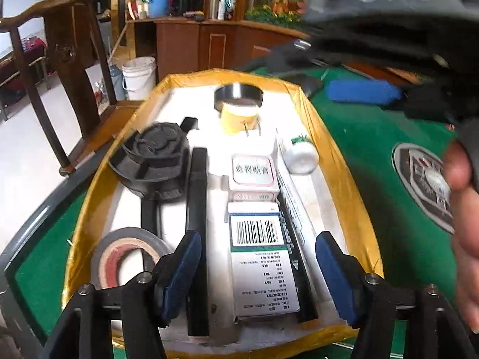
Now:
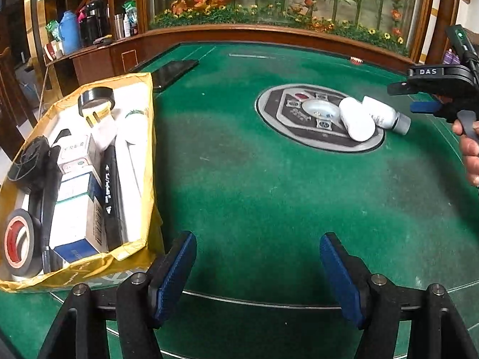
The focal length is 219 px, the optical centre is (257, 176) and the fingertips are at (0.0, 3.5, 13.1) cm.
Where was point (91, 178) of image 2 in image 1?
[282, 224]
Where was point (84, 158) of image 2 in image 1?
[271, 192]
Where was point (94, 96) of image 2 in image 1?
[241, 93]
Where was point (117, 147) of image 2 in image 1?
[282, 174]
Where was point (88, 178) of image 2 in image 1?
[278, 222]
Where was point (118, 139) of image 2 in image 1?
[280, 162]
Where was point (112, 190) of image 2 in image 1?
[293, 237]
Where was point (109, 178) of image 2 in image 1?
[285, 219]
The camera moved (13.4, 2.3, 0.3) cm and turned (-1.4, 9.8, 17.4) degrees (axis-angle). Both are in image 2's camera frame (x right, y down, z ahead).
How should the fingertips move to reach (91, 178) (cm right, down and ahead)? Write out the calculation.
In image 1: (282, 224)
Lens distortion: too large to triangulate
Depth ≈ 14.0 cm
Right of the camera ≈ -13.4 cm
Down from the camera ≈ 0.2 cm
From the fingertips = (right, down, depth) − fingertips = (-13.4, 0.2, 14.0) − (0.0, 3.5, 13.1) = (-13.4, -3.3, 0.9) cm
Between the fingers? no
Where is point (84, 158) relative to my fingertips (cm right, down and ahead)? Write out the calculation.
In image 1: (271, 192)
Lens distortion: too large to triangulate
Depth ≈ 14.2 cm
Right of the camera ≈ -14.6 cm
Down from the camera ≈ -1.6 cm
From the fingertips = (right, down, depth) − fingertips = (-14.6, -1.6, 14.2) − (0.0, 3.5, 13.1) = (-14.6, -5.1, 1.1) cm
Between the fingers? no
